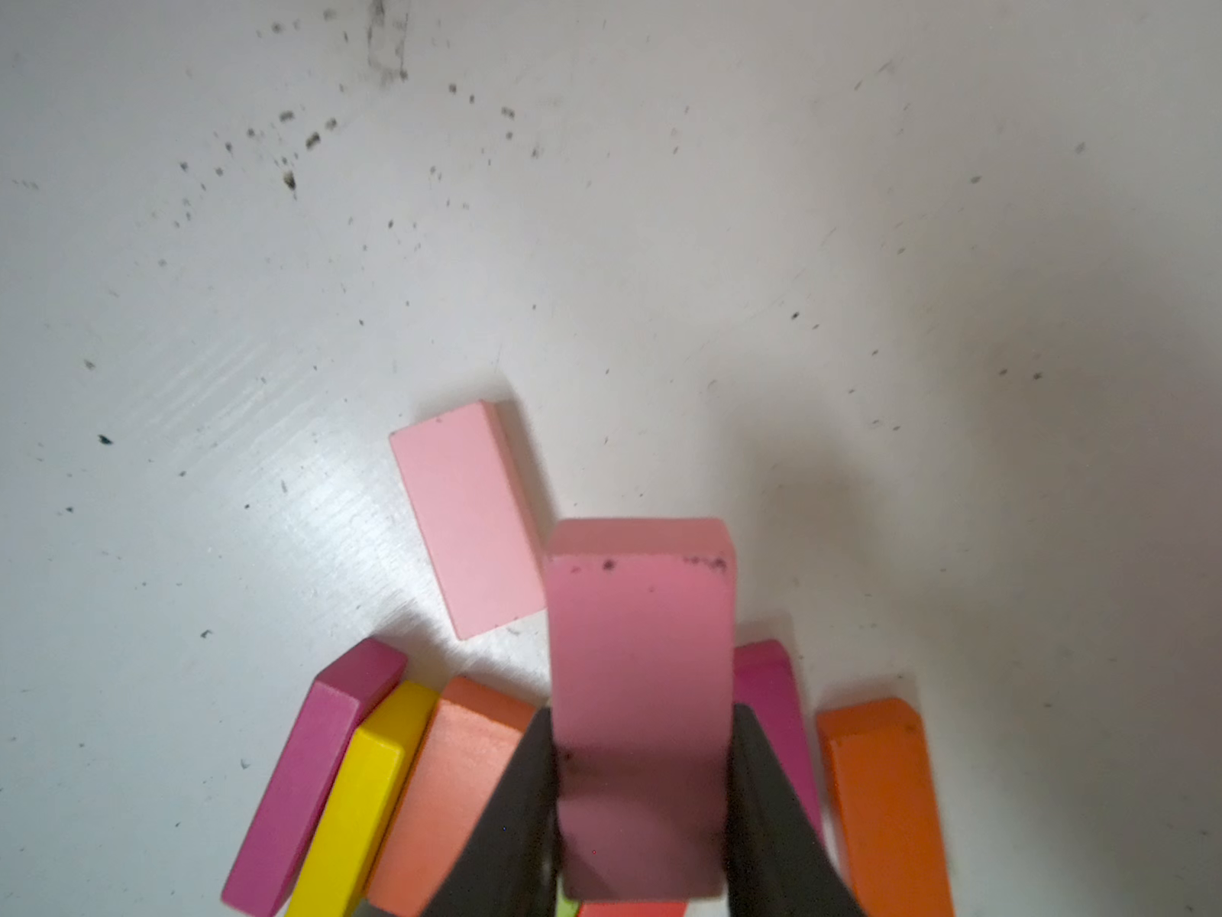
The breadth of the lighter pink block is about 3 centimetres.
The span of the lighter pink block along its longest direction is 6 centimetres.
The distance from the camera to the lighter pink block is 15 centimetres.
